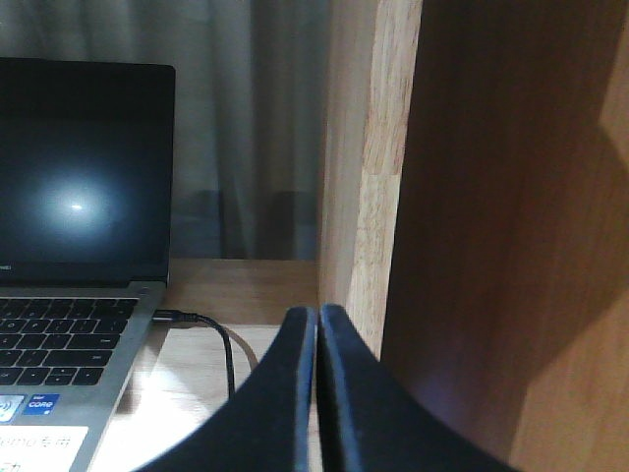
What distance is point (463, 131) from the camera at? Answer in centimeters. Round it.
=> about 45 centimeters
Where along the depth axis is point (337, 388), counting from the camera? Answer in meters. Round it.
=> about 0.08 meters
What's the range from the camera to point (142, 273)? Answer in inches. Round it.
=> about 20 inches
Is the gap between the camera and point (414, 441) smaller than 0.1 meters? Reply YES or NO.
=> YES
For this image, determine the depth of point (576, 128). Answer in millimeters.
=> about 282 millimeters
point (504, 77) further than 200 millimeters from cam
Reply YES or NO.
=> YES
